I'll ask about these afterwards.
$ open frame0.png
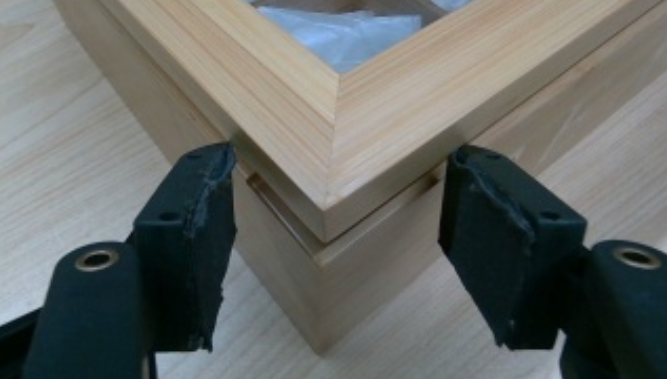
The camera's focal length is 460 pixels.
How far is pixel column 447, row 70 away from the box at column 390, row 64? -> 0.012m.
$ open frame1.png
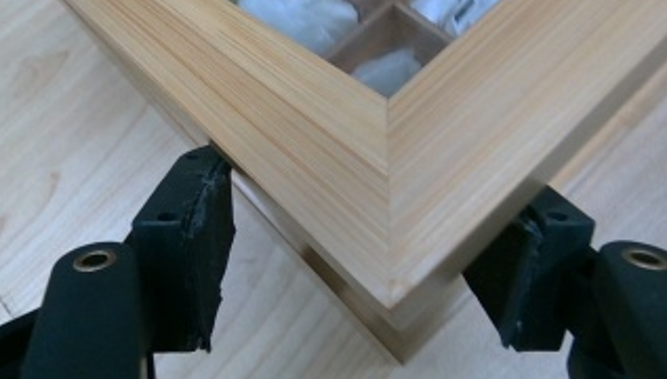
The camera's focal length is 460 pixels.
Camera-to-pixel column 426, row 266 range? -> 0.074m.
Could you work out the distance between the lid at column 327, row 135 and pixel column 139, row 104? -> 0.182m.
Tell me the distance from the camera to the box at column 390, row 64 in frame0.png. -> 0.096m.
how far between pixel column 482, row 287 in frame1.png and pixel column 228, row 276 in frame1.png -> 0.129m.
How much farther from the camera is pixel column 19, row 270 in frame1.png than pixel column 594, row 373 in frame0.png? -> 0.137m.
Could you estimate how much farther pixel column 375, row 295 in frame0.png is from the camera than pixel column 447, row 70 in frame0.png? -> 0.051m.
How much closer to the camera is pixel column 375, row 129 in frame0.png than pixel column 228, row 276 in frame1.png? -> 0.112m.
